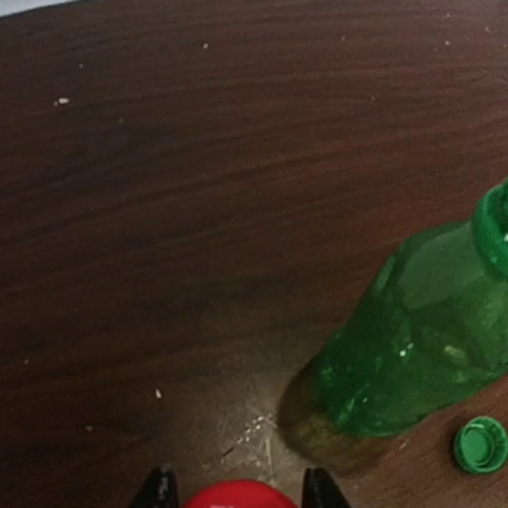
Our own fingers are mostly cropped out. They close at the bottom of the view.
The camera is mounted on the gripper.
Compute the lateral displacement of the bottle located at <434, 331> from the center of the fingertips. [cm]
Looks like 6.1 centimetres right.
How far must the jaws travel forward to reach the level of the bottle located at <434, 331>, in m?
0.051 metres forward.
